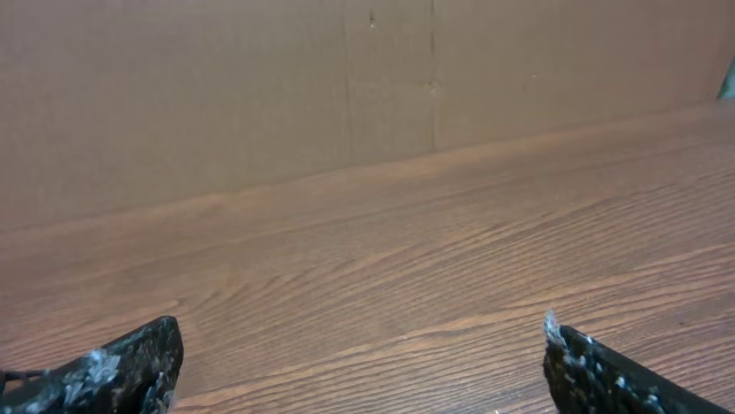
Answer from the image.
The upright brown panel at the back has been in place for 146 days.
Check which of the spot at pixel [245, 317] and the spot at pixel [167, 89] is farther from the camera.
The spot at pixel [167, 89].
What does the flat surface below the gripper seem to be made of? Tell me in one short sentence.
It seems to be made of wood or a wood-look material.
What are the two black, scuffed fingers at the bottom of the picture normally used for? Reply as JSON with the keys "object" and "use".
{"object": "gripper fingers", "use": "grasping and holding objects"}
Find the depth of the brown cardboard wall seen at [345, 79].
58.4 centimetres.
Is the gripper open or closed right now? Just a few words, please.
It is open.
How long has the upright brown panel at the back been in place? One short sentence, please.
The panel has been in place for 146 days.
